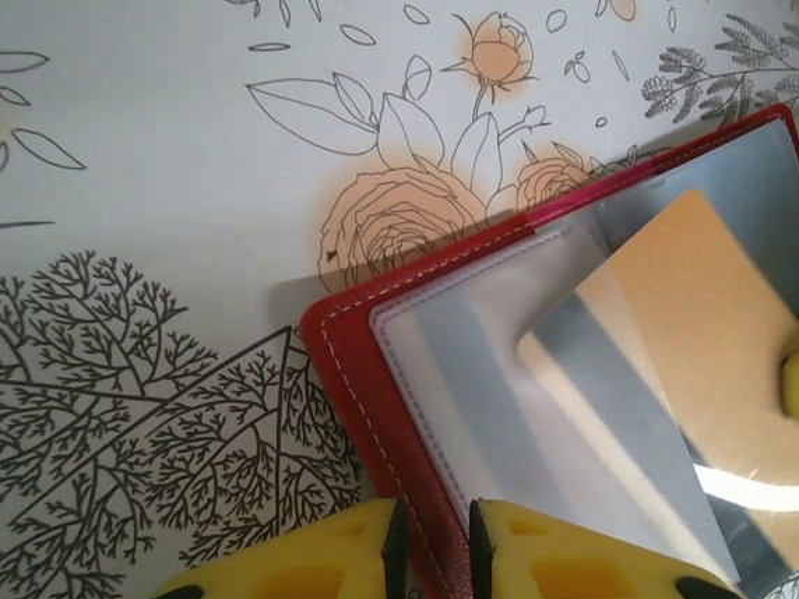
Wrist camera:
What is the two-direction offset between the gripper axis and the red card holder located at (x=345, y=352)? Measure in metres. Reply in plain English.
Aligning the claw with the red card holder located at (x=345, y=352) in the end effector's frame takes 0.017 metres left and 0.026 metres up.
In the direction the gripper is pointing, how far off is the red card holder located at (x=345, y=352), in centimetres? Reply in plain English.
The fingertips would come level with the red card holder located at (x=345, y=352) after a forward move of 1.5 centimetres.
